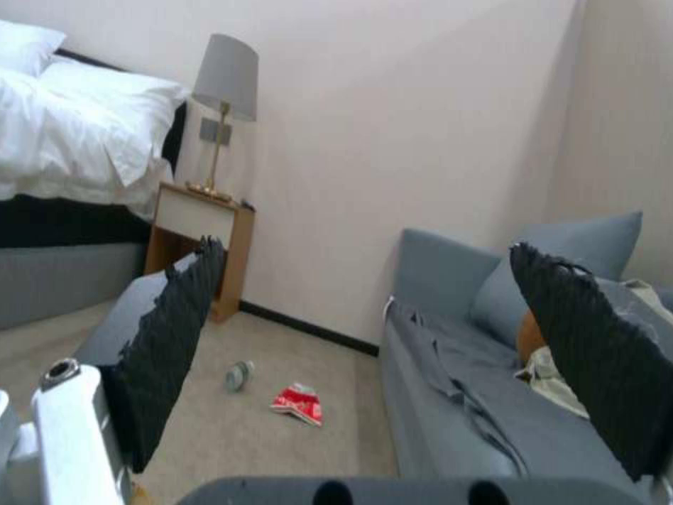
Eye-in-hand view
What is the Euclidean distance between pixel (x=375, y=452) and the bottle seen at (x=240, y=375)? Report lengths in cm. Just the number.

48

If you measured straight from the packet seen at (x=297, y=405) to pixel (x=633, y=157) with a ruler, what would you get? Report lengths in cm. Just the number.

152

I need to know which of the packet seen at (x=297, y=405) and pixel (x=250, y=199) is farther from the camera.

pixel (x=250, y=199)

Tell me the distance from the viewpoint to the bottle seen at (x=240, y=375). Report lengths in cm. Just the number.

116

